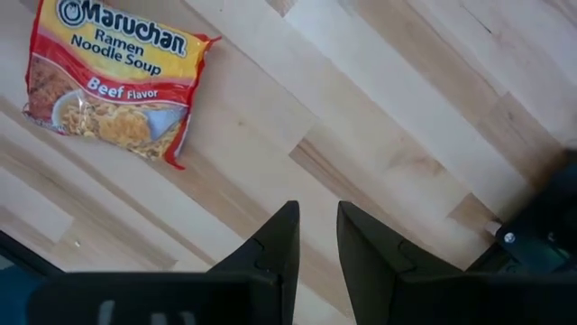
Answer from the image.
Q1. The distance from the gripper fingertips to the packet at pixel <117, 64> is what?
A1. 204 mm

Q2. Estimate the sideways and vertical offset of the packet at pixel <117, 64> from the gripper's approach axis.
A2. left by 144 mm, then up by 49 mm

